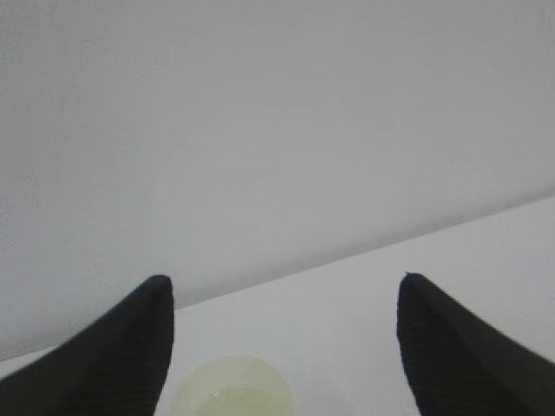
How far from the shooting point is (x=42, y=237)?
1.254 ft

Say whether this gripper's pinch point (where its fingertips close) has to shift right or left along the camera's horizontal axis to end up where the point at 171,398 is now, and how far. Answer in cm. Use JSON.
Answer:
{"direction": "left", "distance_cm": 8.5}

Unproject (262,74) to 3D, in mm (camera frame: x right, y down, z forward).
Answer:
(-14, -107, 385)

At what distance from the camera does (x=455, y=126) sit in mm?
487

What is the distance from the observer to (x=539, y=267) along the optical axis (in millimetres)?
448

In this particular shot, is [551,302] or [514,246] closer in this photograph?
[551,302]

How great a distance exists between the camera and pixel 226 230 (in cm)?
44.2

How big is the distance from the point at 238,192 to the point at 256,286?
0.340 ft

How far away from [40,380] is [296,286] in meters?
0.393

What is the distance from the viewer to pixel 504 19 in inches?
17.67

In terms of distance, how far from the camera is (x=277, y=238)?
468mm

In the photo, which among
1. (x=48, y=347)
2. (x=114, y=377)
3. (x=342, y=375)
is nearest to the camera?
(x=114, y=377)

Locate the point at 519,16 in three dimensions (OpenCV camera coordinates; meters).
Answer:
(0.255, -0.188, 0.453)

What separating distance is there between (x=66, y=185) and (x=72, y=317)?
0.468 feet

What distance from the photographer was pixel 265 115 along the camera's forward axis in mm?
403

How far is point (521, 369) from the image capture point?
73 millimetres

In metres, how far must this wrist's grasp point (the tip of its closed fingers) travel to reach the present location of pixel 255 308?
0.318

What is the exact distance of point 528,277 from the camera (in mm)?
434

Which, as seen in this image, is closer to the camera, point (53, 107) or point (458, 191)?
point (53, 107)

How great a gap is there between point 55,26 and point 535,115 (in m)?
0.518

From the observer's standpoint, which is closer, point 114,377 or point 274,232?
point 114,377

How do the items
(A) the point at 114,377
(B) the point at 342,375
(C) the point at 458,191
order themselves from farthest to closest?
(C) the point at 458,191 > (B) the point at 342,375 > (A) the point at 114,377

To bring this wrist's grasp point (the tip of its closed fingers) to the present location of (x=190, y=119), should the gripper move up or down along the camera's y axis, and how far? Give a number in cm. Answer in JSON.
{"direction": "up", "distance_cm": 10.2}

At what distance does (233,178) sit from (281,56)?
123 mm

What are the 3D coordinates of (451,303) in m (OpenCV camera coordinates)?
(0.039, 0.025, 0.097)

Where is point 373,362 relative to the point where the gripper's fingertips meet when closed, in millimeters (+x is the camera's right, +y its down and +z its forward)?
(75, 102, 228)

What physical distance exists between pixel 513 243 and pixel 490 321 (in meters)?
0.154
